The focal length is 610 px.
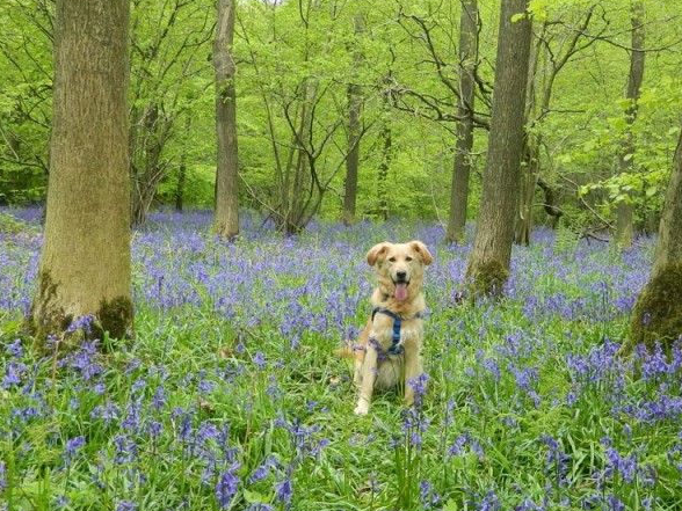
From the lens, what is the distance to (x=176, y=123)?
17497 mm

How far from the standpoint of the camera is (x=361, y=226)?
19844mm

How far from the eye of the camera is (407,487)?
3039 millimetres

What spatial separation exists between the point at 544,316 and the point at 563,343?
1034 millimetres

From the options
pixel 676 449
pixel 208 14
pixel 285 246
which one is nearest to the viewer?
pixel 676 449

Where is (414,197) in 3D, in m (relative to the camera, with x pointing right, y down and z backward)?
(3.24, -2.48, -26.20)

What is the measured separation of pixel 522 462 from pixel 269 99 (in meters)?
12.7

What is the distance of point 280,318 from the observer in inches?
236

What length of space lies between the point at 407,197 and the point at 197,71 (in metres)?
11.1

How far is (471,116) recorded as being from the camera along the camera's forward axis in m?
12.0

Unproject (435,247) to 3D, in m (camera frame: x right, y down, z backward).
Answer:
(2.15, -0.18, -13.59)

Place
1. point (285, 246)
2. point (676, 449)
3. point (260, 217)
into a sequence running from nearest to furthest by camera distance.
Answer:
point (676, 449), point (285, 246), point (260, 217)

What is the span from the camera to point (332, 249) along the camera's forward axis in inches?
478

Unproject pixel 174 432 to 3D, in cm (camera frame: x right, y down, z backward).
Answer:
(-84, 92, -336)

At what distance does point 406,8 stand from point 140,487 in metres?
13.6

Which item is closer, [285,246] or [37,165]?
[285,246]

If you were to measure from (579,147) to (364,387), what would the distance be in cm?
325

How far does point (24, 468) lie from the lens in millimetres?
3259

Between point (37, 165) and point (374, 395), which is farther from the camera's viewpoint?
point (37, 165)

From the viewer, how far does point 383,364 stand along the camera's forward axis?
464 cm

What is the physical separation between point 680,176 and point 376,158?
19.1 meters

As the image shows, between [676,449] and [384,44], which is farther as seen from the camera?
[384,44]

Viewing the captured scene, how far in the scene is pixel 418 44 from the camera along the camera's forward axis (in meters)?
14.9
